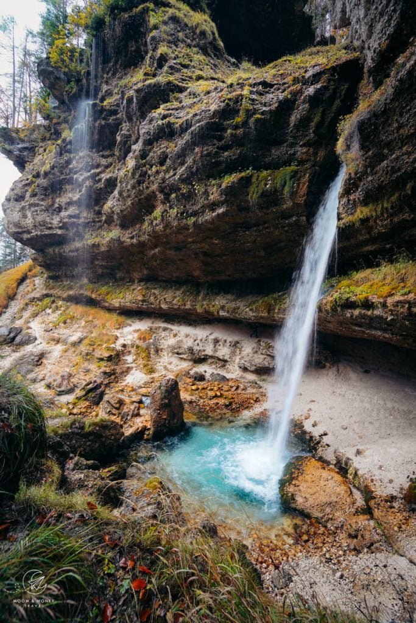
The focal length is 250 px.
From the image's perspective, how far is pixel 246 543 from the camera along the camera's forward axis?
4.40 metres

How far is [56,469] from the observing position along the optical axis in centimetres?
413

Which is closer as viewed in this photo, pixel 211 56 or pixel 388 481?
pixel 388 481

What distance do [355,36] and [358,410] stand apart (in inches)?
407

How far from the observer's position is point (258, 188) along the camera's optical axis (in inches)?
293

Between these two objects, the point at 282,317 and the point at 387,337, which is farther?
the point at 282,317

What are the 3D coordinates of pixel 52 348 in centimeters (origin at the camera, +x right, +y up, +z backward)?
(-753, -179, -1235)

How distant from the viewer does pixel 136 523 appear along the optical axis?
2750 millimetres

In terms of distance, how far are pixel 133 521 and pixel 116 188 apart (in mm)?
12749

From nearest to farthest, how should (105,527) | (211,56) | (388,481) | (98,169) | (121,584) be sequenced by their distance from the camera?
(121,584) < (105,527) < (388,481) < (211,56) < (98,169)

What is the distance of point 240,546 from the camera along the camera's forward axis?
400cm

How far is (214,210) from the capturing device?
8273 millimetres

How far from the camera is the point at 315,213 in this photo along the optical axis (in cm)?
744

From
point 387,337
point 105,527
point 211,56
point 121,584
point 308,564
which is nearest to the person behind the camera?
point 121,584

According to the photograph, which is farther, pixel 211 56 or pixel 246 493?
pixel 211 56

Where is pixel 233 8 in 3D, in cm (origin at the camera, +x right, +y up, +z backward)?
(126, 1494, -1254)

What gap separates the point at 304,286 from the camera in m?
8.21

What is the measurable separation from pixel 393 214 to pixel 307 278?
2901mm

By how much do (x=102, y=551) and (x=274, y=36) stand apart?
20229mm

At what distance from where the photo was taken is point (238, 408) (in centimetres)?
897

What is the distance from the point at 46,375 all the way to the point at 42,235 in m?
8.93

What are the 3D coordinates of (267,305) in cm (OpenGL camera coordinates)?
(216, 21, -933)

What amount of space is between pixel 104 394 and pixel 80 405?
0.88 meters
